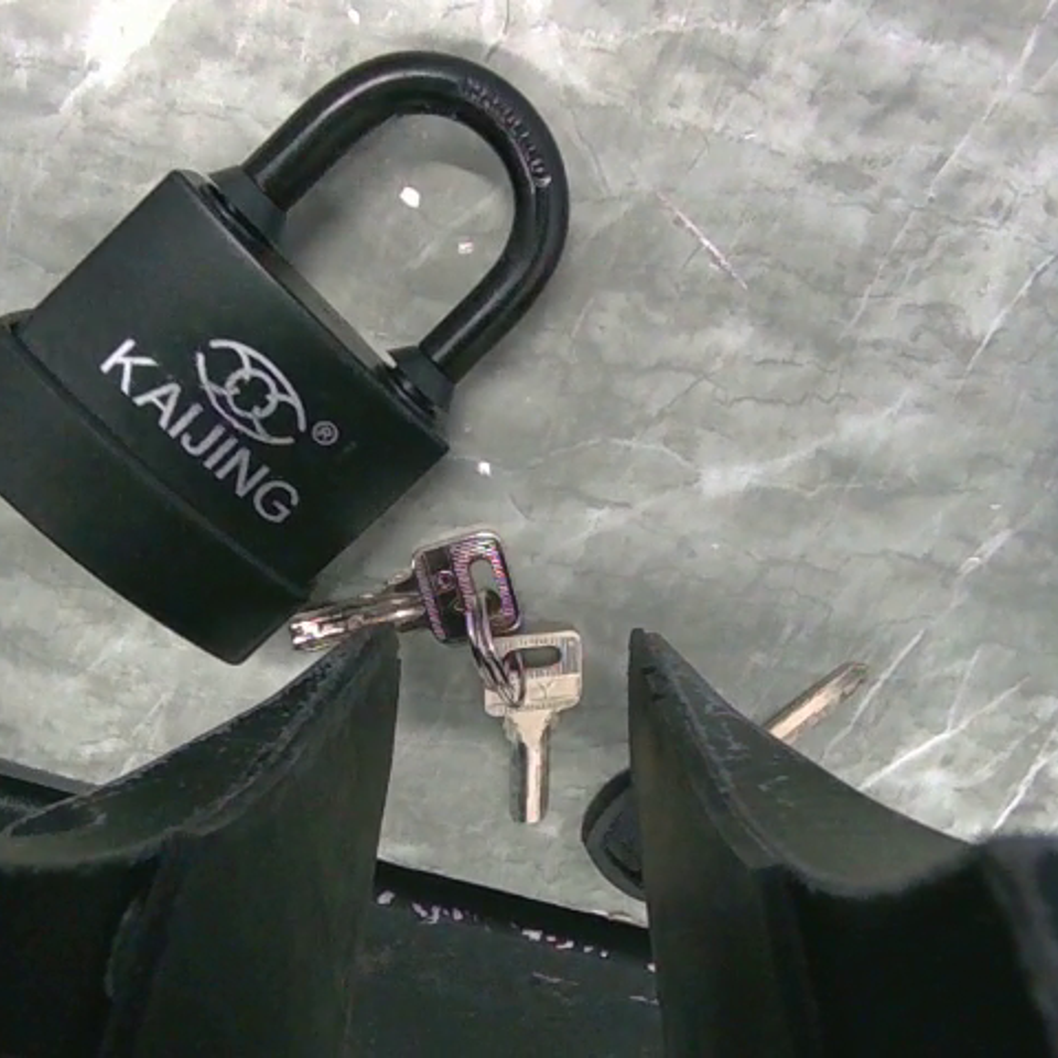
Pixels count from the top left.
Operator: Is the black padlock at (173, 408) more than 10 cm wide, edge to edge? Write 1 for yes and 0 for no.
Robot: 0
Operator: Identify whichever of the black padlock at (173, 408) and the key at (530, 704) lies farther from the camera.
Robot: the key
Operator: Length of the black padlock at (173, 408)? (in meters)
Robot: 0.088 m
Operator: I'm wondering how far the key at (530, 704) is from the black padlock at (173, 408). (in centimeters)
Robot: 8.1 cm
